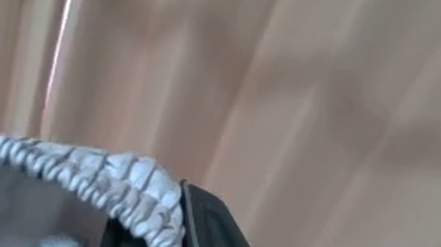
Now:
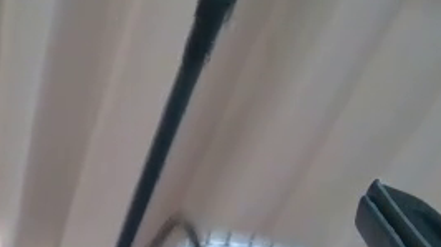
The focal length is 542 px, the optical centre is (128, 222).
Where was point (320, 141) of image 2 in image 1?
out of view
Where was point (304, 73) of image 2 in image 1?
out of view
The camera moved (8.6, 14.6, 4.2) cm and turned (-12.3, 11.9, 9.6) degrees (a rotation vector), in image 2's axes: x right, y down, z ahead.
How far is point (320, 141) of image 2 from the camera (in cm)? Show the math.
Match in image 1: out of view, so can't triangulate
Depth ~ 90.6 cm
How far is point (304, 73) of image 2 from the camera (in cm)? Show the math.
Match in image 1: out of view, so can't triangulate
Depth ~ 81.9 cm
